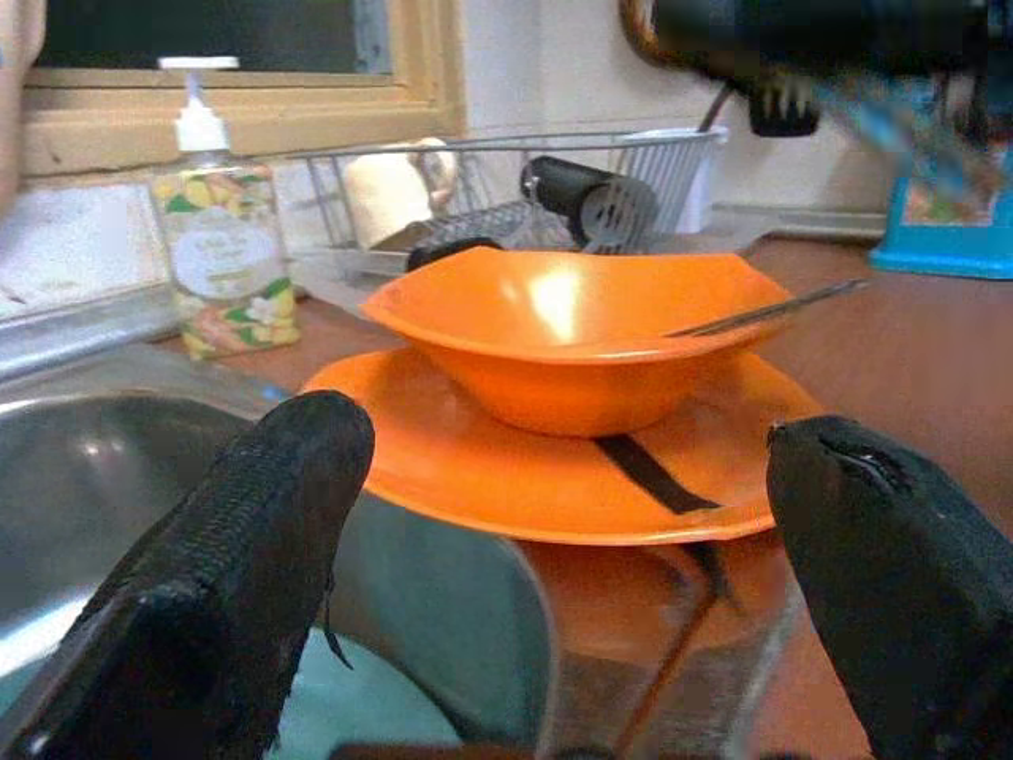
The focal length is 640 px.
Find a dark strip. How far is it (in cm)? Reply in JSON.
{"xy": [627, 455], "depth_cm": 26.3}
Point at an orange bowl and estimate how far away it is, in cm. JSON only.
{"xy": [546, 333], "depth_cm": 36.0}
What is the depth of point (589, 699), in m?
0.167
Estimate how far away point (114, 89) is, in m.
0.490
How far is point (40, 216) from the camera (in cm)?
42.9
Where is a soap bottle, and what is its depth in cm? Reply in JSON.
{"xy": [233, 293], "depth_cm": 41.3}
